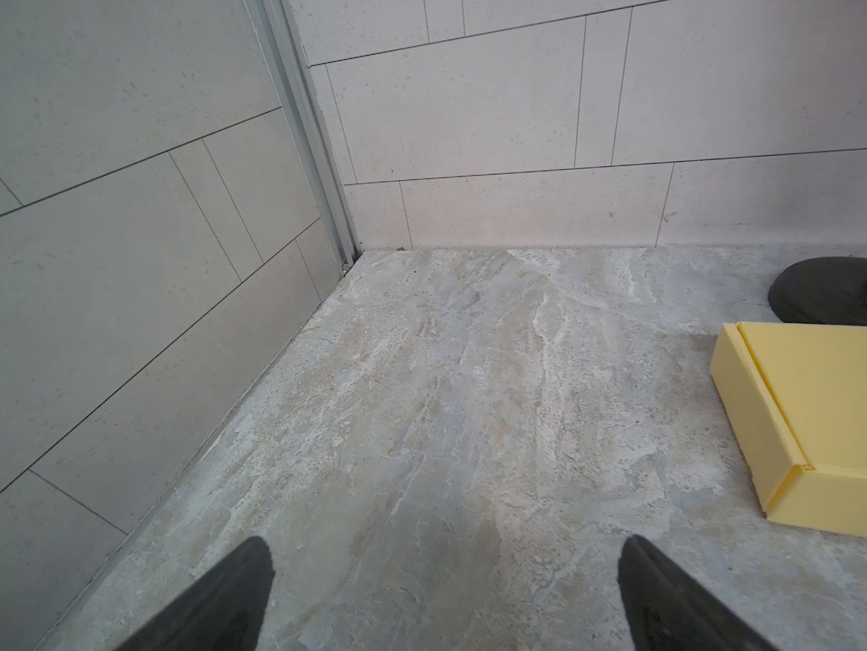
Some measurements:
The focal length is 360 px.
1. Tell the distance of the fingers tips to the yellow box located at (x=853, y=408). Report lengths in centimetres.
22.6 centimetres
